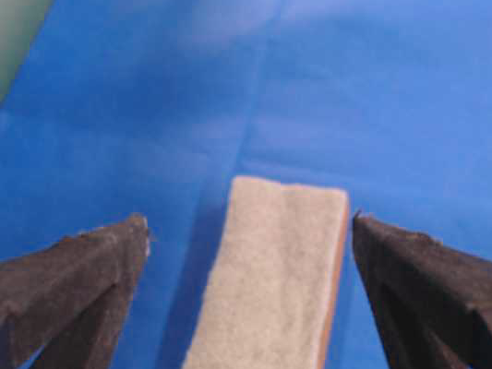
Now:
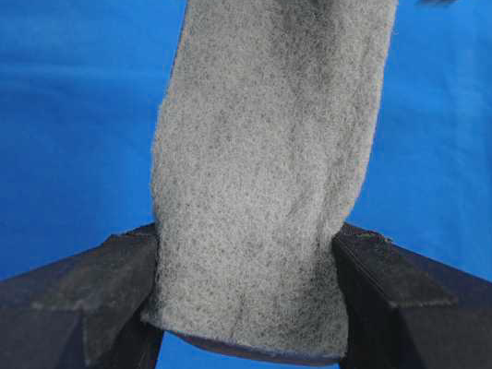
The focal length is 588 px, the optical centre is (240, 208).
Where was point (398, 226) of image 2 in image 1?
out of view
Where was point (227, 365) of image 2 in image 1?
out of view
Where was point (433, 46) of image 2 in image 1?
out of view
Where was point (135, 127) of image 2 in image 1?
hidden
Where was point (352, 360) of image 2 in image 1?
on the gripper
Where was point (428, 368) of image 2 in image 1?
on the gripper
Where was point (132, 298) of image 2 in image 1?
on the gripper
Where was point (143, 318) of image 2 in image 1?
on the gripper
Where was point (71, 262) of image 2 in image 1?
on the gripper
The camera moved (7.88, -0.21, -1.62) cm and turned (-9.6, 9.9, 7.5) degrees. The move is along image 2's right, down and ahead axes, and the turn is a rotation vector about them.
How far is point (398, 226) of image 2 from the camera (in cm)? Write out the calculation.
Match in image 1: out of view, so can't triangulate
Estimated depth ≈ 30.3 cm
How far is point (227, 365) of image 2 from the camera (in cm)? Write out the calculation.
Match in image 1: out of view, so can't triangulate
Estimated depth ≈ 28.8 cm
